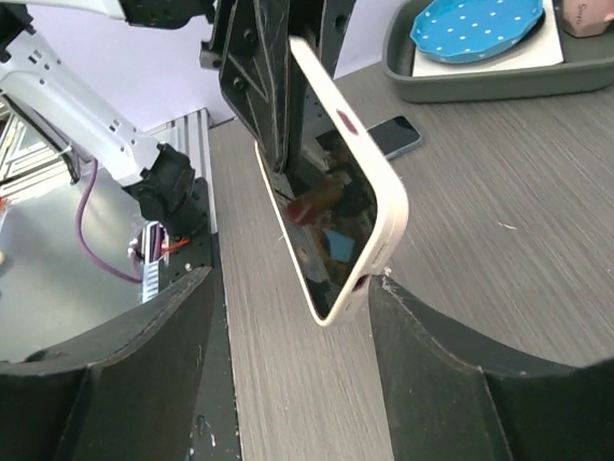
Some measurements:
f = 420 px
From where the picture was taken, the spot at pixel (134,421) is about 79 mm away.
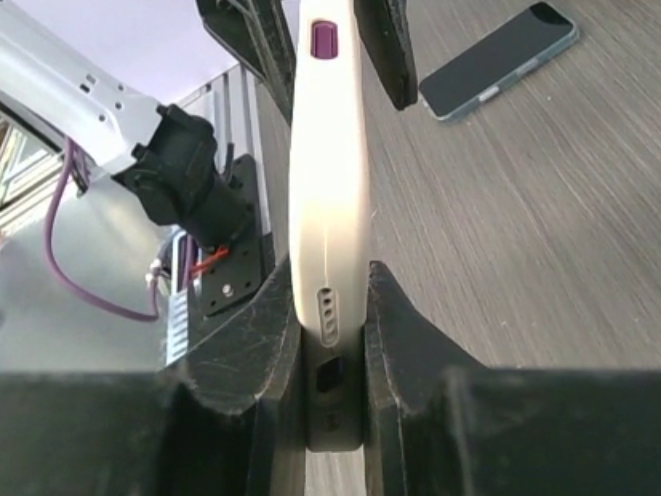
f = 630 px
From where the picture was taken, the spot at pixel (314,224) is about 90 mm away.
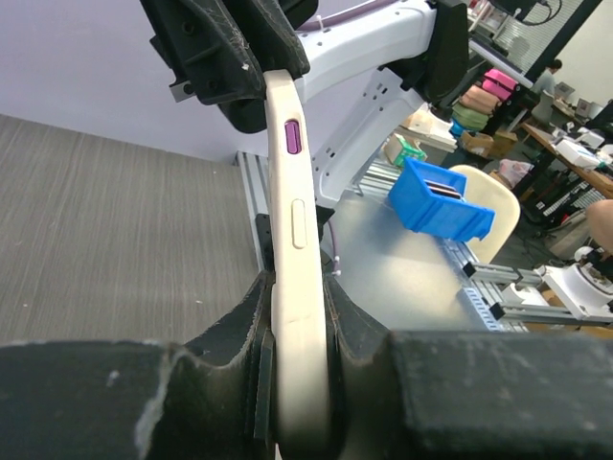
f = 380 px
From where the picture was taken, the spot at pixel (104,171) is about 619 mm away.
